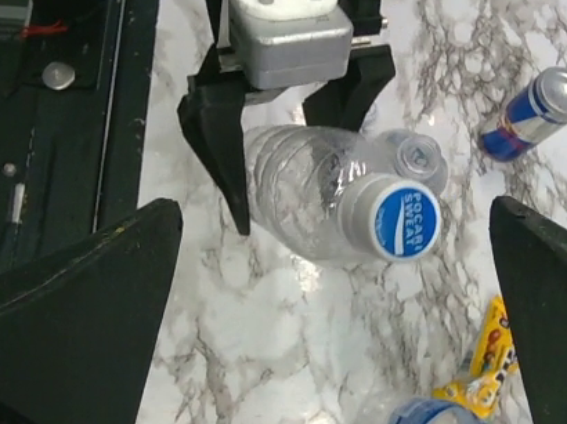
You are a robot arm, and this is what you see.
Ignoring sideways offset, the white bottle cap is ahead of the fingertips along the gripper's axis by 2 centimetres.
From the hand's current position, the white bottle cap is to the right.
